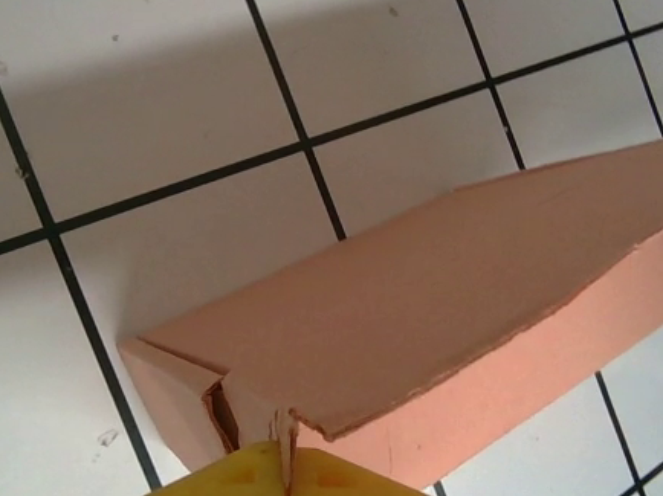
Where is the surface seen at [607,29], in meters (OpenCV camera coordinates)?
(0.140, -0.111, 0.321)

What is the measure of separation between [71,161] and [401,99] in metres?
0.136

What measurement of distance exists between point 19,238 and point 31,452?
6.8 centimetres

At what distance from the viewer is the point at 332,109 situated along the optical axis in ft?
0.798

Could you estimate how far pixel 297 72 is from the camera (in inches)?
9.37

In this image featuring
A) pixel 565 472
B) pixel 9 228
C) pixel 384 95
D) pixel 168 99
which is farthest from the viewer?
pixel 565 472

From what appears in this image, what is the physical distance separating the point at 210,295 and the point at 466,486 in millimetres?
133

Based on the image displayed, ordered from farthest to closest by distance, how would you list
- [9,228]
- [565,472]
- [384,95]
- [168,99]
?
[565,472] → [384,95] → [168,99] → [9,228]

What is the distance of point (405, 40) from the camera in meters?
0.263

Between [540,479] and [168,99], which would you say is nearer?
[168,99]

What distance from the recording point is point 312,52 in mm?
242

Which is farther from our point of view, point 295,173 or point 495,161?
point 495,161

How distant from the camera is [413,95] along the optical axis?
26.2 centimetres

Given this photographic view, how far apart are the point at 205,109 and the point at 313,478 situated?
16.8 centimetres

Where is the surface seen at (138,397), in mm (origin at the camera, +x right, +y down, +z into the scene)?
(-65, 50, 196)

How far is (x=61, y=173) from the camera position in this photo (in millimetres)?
194

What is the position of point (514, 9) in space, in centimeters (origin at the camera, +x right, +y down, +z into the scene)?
(8.5, -11.2, 29.4)

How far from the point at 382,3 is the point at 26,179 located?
0.162 m

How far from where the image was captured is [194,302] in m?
0.209

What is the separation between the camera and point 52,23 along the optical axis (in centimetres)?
19.8

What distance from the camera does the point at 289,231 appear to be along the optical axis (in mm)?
229

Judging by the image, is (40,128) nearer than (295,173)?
Yes

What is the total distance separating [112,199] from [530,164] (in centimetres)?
18.8
